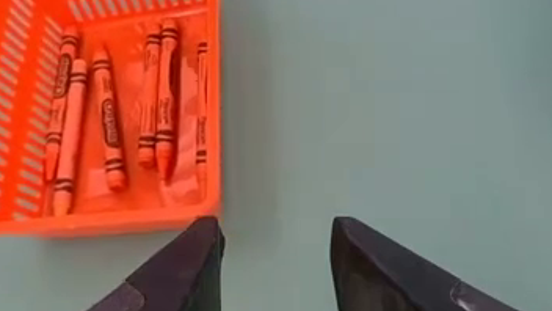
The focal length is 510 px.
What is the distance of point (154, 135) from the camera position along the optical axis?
0.252 m

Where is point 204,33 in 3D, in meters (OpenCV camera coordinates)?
(-0.040, -0.067, 0.278)

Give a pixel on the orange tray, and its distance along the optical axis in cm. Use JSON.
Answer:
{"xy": [91, 87], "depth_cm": 27.7}

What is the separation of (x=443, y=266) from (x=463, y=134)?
0.207ft

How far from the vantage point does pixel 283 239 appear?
231mm

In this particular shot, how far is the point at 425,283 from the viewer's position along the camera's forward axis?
0.076 m

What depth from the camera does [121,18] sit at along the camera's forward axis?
0.290 m

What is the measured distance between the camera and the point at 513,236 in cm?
22.0

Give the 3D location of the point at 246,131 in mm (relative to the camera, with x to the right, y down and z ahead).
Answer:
(-15, -12, 257)

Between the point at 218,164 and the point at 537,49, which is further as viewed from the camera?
the point at 537,49

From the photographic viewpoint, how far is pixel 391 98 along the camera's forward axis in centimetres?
25.5

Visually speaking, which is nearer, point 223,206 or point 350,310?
point 350,310

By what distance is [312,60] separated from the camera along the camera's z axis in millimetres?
271

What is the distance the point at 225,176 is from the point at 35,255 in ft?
0.335

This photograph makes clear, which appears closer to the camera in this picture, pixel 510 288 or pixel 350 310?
pixel 350 310

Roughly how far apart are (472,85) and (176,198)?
15.3 cm

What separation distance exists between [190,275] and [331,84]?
19.9 cm

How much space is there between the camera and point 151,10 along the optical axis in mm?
287
